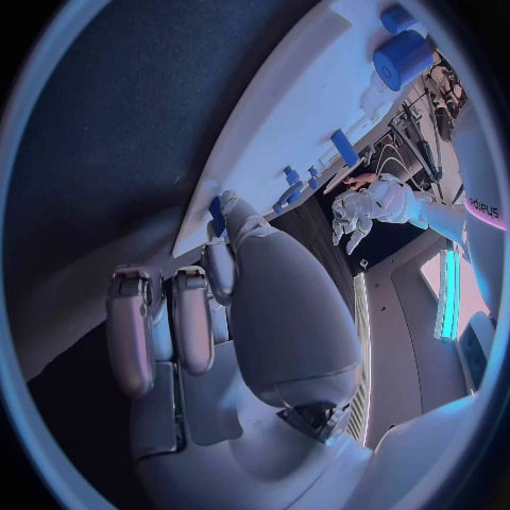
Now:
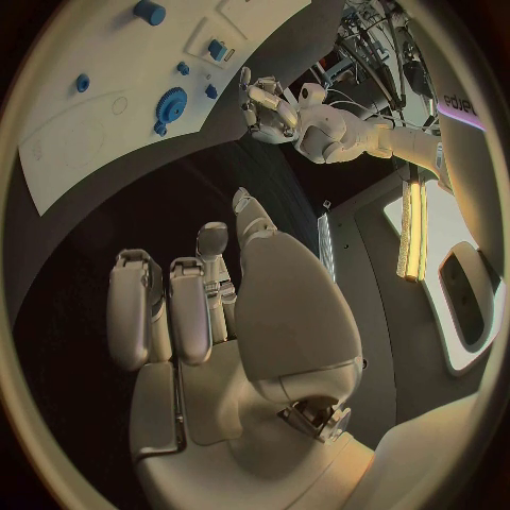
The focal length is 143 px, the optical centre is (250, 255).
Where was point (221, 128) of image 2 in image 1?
[293, 202]
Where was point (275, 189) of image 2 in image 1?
[319, 250]
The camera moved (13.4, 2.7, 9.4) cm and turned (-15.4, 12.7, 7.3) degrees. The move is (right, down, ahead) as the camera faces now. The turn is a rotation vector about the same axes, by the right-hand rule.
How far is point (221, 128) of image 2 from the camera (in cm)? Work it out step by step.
Match in image 1: (293, 202)
Lens distortion: too large to triangulate
Estimated depth ≈ 44.7 cm
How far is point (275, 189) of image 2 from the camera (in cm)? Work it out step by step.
Match in image 1: (319, 250)
Lens distortion: too large to triangulate
Estimated depth ≈ 151.9 cm
